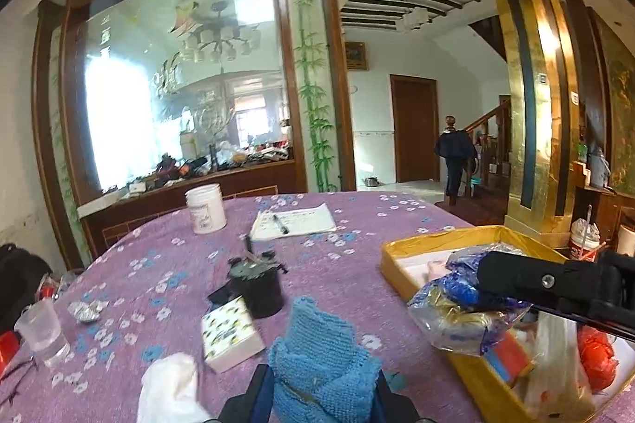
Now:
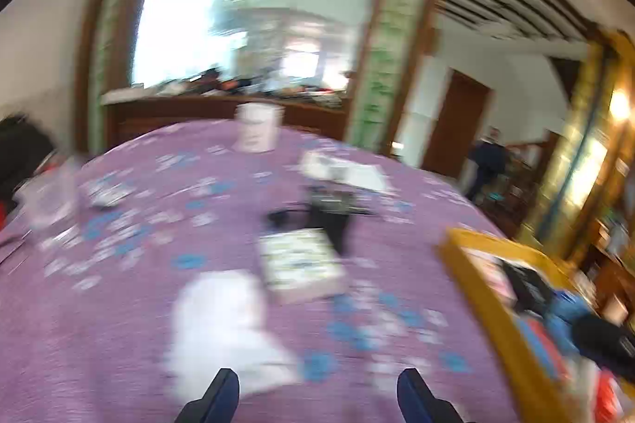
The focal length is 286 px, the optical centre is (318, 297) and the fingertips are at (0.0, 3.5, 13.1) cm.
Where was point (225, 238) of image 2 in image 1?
[180, 325]
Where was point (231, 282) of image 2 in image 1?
[166, 367]
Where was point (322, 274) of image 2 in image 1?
[238, 339]
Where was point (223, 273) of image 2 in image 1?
[164, 359]
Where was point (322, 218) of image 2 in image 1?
[242, 286]
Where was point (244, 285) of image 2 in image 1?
[175, 367]
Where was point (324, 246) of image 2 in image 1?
[240, 313]
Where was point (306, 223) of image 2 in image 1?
[236, 293]
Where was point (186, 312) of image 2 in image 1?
[141, 396]
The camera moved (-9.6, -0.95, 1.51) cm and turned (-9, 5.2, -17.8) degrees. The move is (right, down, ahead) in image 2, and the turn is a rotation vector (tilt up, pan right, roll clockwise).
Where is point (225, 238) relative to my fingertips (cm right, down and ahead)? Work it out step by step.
Same point in image 1: (180, 325)
Lens distortion: too large to triangulate
Depth ≈ 29.0 cm
Right of the camera ≈ -9.9 cm
Down from the camera ≈ -6.3 cm
From the fingertips = (right, down, depth) − fingertips = (-9.9, -6.3, 29.0) − (0.0, 3.5, 13.1) = (-9.9, -9.8, 15.9) cm
Between the fingers? no
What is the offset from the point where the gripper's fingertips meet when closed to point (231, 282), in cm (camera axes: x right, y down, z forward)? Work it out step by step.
Same point in image 1: (166, 367)
Lens distortion: too large to triangulate
Depth ≈ 21.3 cm
Right of the camera ≈ -6.7 cm
Down from the camera ≈ -1.1 cm
From the fingertips = (right, down, depth) − fingertips = (-6.7, -1.1, 21.3) − (0.0, 3.5, 13.1) = (-6.7, -4.6, 8.2) cm
Between the fingers? no
